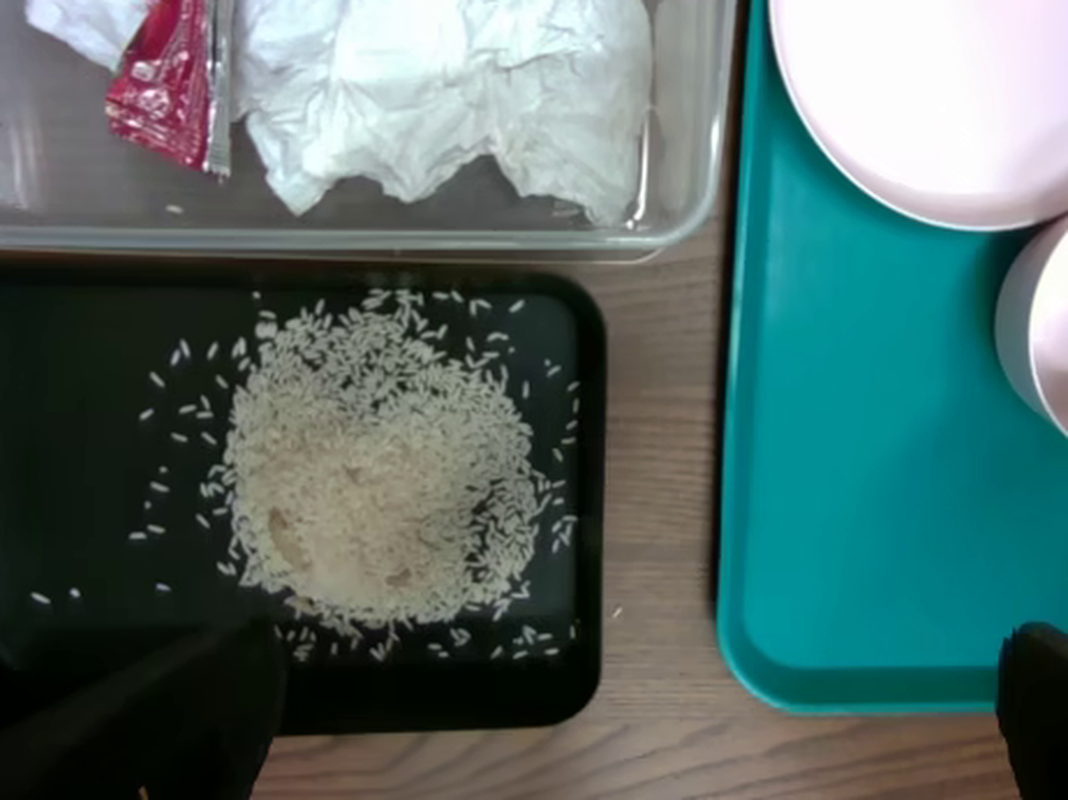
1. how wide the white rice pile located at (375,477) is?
0.131 meters
